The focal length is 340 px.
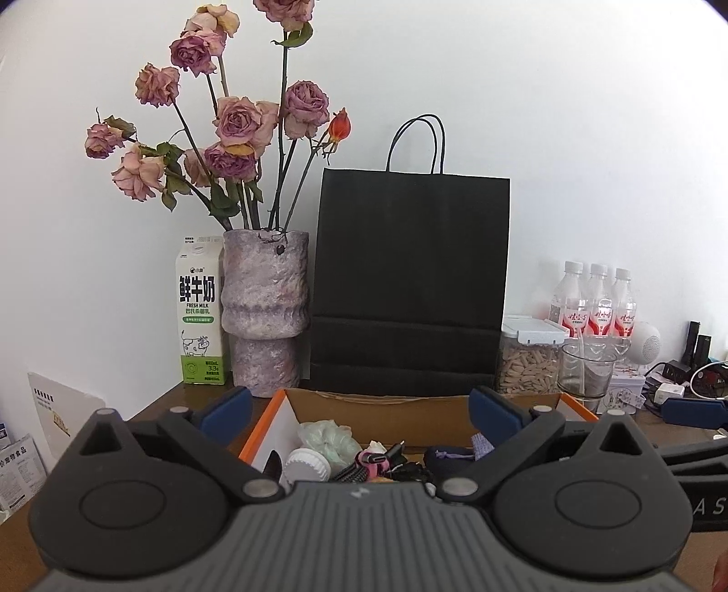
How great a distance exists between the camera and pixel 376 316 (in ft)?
1.457

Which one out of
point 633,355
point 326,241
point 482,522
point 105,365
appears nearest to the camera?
point 482,522

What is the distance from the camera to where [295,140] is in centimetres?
37.8

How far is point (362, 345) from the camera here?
0.449m

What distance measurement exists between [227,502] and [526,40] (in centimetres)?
75.8

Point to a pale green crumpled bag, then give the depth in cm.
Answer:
(328, 439), 29.0 cm

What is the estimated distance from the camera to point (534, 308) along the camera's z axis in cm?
53.4

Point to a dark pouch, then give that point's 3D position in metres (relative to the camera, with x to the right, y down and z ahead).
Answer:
(448,455), at (0.078, 0.134, 0.276)

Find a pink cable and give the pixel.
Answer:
(371, 459)

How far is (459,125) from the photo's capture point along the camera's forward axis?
494 millimetres

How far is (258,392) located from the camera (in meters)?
0.468

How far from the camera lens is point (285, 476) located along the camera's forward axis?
265mm

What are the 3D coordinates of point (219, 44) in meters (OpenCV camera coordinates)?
(-0.157, -0.288, 0.271)

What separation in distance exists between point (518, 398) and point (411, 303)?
0.595 ft

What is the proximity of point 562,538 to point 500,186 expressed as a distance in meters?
0.428

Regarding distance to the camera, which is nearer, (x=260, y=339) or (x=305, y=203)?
(x=260, y=339)

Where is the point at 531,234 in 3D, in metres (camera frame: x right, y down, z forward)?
(0.286, -0.118, 0.515)

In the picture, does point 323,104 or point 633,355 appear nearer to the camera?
point 323,104

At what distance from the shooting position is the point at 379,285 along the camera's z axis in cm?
43.9

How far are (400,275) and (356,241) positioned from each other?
0.072 m

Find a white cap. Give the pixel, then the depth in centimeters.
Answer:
(304, 467), 25.9 centimeters
